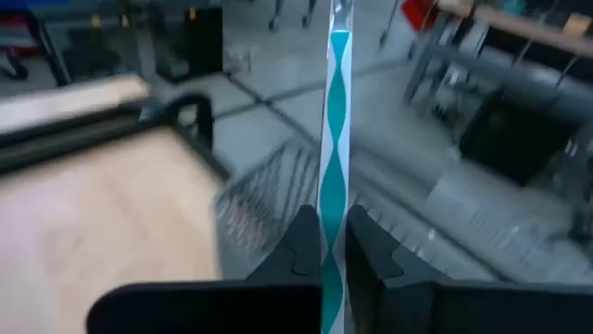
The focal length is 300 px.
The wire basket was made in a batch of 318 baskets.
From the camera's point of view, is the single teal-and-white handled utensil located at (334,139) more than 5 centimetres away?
Yes
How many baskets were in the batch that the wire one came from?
There were 318 baskets in the batch.
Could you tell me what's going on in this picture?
A dark gripper is holding up a slim patterned item in front of a blurry room with a pale tabletop, a wire basket and a tiled floor.
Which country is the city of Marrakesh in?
Marrakesh is in Morocco.
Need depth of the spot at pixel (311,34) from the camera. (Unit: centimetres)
352 centimetres
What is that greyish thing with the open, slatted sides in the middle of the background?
It looks like a wire basket.
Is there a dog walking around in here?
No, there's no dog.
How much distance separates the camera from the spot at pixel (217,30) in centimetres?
226 centimetres
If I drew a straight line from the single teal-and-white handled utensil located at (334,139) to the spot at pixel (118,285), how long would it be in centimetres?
31 centimetres
